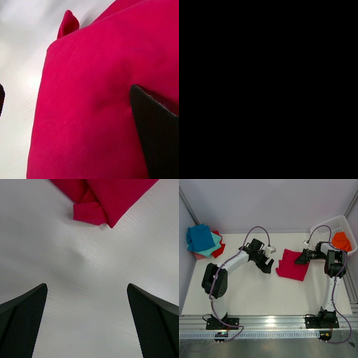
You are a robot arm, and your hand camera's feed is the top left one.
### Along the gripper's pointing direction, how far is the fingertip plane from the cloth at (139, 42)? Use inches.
1.0

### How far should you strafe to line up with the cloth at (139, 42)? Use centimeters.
right by 5.2

